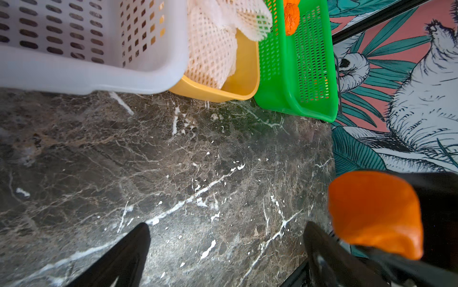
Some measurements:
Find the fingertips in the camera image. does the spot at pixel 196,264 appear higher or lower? lower
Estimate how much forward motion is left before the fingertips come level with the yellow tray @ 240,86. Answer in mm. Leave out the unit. 210
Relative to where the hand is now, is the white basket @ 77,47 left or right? left
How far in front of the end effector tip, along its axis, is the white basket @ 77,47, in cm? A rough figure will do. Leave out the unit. 13
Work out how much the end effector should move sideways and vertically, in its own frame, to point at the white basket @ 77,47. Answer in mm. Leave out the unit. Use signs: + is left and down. (154, -92)
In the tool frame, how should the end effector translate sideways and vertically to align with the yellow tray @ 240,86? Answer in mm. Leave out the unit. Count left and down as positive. (-26, -41)
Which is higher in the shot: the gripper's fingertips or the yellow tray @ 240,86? the yellow tray @ 240,86
